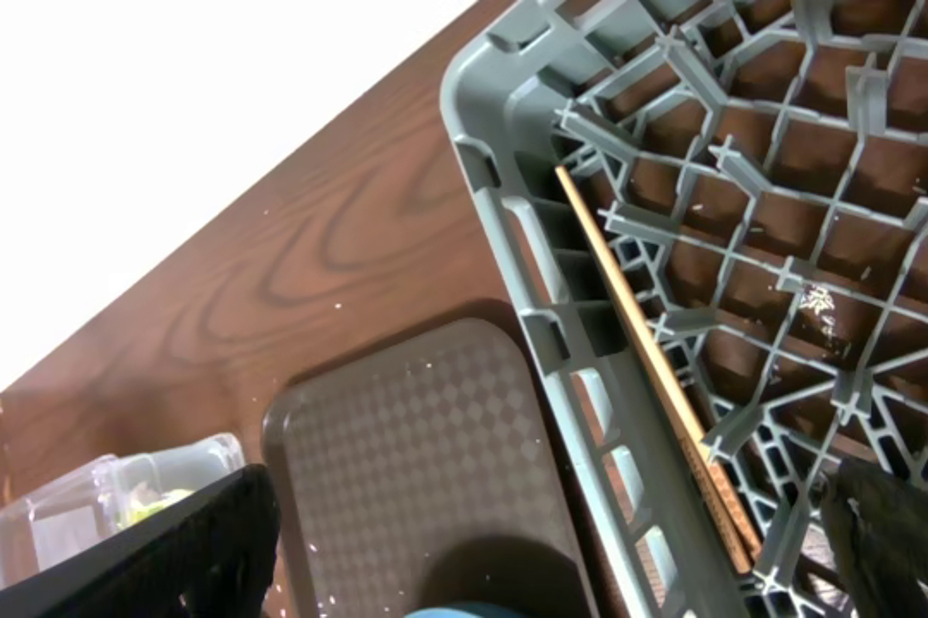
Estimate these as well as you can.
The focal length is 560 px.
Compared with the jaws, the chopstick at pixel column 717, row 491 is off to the right.
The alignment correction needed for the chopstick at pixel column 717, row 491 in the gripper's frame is 9.1 centimetres right and 13.9 centimetres down.
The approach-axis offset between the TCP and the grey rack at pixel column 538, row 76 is 25.6 centimetres.
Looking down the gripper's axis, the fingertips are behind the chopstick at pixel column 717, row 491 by 15.4 centimetres.
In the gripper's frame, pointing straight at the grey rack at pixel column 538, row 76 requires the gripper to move up.
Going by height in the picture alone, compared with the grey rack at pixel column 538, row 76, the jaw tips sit lower.
